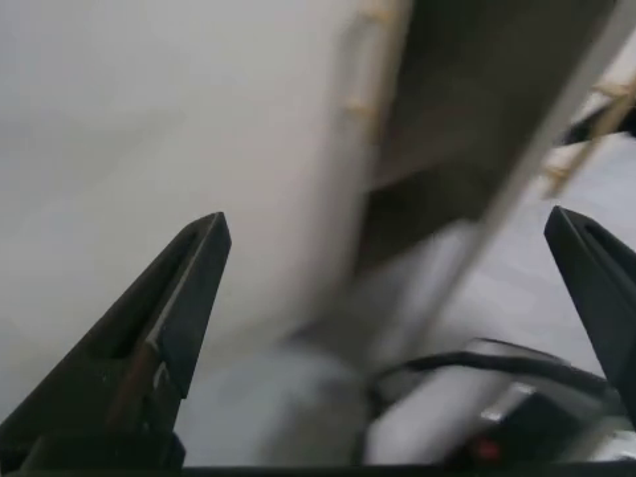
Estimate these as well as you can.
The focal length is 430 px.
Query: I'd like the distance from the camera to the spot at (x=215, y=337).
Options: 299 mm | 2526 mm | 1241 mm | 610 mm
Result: 610 mm
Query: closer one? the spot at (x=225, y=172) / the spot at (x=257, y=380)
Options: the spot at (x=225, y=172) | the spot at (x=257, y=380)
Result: the spot at (x=225, y=172)
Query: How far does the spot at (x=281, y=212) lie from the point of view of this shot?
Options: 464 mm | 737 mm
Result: 464 mm
